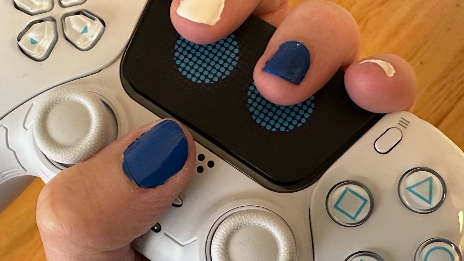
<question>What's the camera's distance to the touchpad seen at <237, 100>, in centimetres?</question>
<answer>It's roughly 21.2cm from the lens.</answer>
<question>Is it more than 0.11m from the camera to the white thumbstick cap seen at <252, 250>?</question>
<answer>Yes.</answer>
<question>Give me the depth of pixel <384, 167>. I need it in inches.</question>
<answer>Somewhere near 8.1in.</answer>
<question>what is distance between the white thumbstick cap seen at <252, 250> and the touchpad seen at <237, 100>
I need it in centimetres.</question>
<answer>Roughly 4.3cm.</answer>
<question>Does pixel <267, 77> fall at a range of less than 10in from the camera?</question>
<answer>Yes.</answer>
